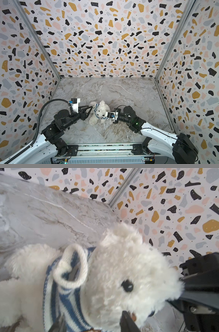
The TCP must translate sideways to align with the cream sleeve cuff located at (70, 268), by 0.026 meters to the left.
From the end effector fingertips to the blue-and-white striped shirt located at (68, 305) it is 0.069 meters.
